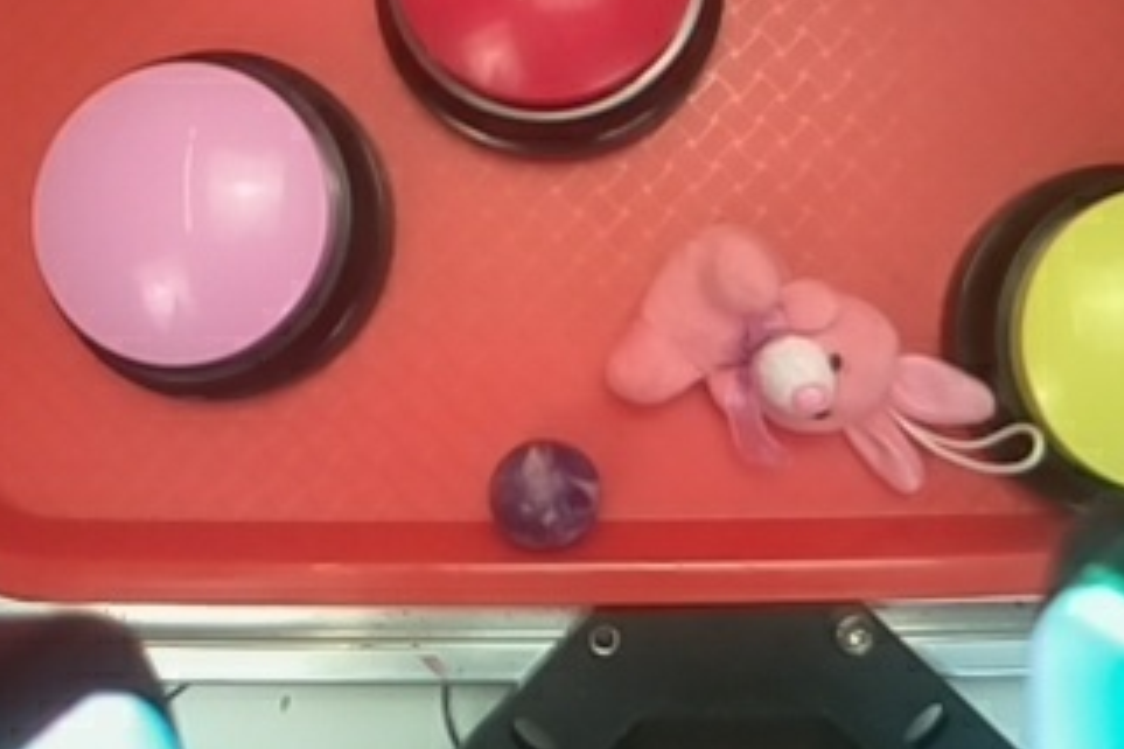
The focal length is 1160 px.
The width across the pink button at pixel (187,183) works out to 7 centimeters.
